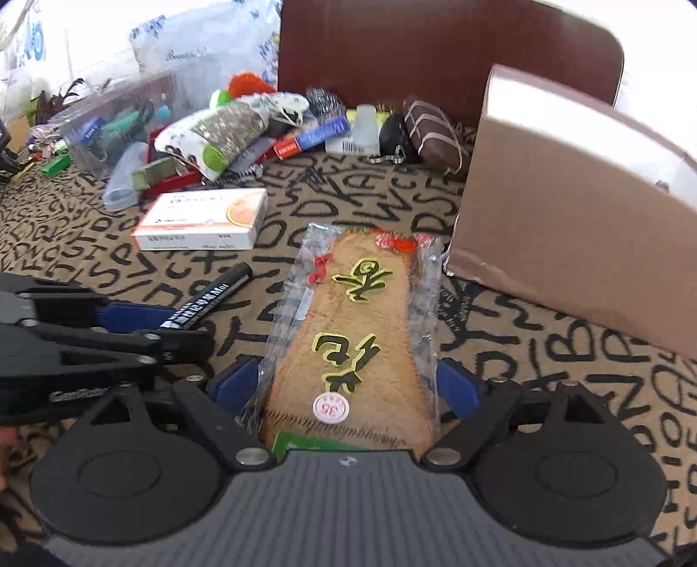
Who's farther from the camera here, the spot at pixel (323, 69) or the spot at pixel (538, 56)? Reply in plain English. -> The spot at pixel (323, 69) is the more distant one.
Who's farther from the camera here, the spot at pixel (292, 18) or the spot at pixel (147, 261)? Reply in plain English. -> The spot at pixel (292, 18) is the more distant one.
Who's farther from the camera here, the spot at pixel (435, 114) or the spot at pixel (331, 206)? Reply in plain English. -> The spot at pixel (435, 114) is the more distant one.
